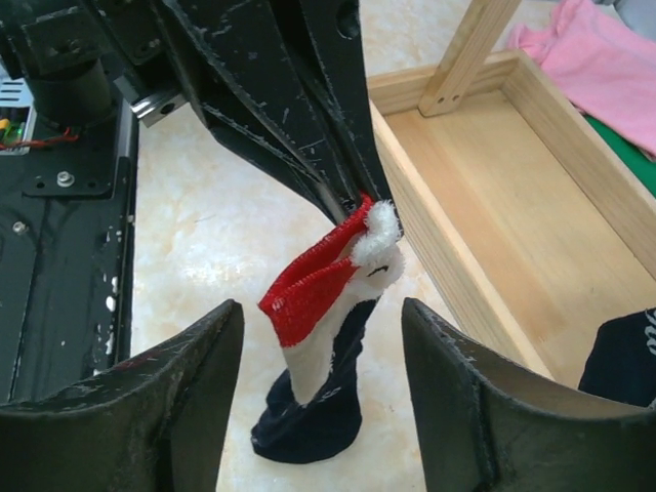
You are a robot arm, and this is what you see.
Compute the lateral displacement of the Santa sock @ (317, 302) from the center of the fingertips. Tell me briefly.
Maybe 0.1cm to the left.
